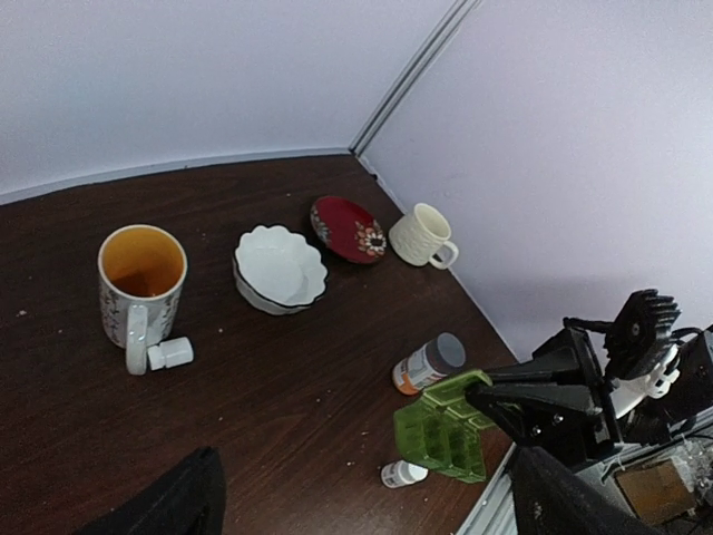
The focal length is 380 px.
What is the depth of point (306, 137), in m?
0.773
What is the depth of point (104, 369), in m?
0.330
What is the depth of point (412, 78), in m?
0.775
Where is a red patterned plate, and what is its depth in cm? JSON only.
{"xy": [348, 229], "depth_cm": 68.9}
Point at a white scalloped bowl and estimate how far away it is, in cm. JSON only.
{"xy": [279, 270], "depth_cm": 53.7}
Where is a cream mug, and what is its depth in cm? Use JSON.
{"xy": [419, 234], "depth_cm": 69.1}
